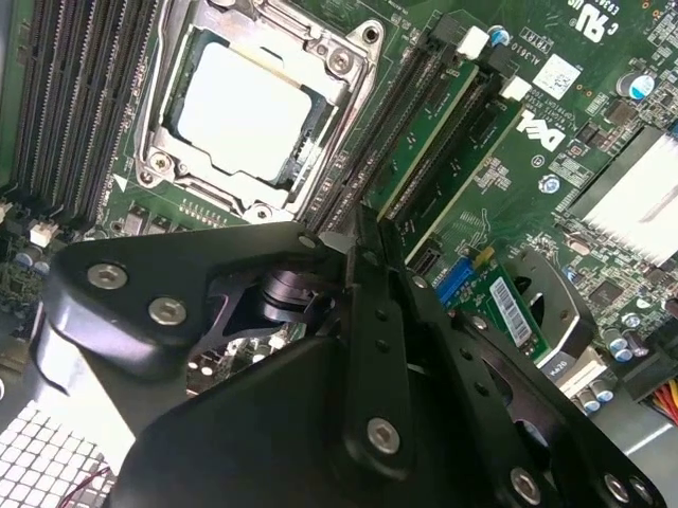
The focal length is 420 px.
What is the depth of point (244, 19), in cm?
14.3
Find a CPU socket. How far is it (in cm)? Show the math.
Position in the image: (257, 94)
Endpoints: (149, 87), (348, 128)
Apparent span = sqrt((348 - 149)^2 + (128 - 87)^2) = 203 px
Real span: about 7.8 cm
Depth = focal length * real span / apparent span = 420 * 7.8 / 203 = 16.1 cm
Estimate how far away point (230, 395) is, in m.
0.068
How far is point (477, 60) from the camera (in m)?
0.137
